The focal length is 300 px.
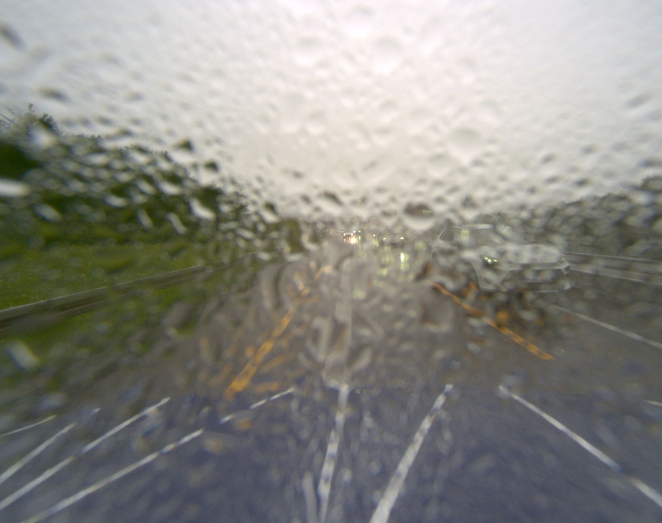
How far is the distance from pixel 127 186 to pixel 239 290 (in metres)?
32.3

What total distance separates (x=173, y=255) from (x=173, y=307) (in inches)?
610

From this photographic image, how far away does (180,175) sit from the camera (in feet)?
132

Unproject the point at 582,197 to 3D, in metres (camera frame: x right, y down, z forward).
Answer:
(44.46, -11.28, 49.64)

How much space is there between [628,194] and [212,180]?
6117 cm

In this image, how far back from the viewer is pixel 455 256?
720 centimetres

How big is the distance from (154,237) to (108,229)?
5.21 meters

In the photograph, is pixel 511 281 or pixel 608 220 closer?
pixel 511 281

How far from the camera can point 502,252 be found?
6689 mm

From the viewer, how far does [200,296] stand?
26.0 feet

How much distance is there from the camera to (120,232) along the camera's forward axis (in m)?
32.5

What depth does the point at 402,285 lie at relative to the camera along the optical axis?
8.79 meters

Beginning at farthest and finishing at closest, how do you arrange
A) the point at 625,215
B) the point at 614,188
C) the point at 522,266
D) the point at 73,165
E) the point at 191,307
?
1. the point at 614,188
2. the point at 625,215
3. the point at 73,165
4. the point at 191,307
5. the point at 522,266

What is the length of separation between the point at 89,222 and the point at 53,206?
3.87 metres

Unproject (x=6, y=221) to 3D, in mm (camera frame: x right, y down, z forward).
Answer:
(-24921, -3162, 24631)

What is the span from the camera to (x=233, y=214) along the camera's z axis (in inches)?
2046

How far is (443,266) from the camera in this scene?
8180 mm

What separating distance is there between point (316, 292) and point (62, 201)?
1380 inches

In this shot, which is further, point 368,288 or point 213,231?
point 213,231

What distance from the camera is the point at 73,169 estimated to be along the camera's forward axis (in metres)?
28.8

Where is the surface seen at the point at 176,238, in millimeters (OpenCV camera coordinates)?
(-19289, -3025, 39190)

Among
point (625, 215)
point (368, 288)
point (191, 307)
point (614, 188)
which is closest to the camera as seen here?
point (191, 307)

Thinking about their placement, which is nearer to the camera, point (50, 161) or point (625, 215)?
point (50, 161)
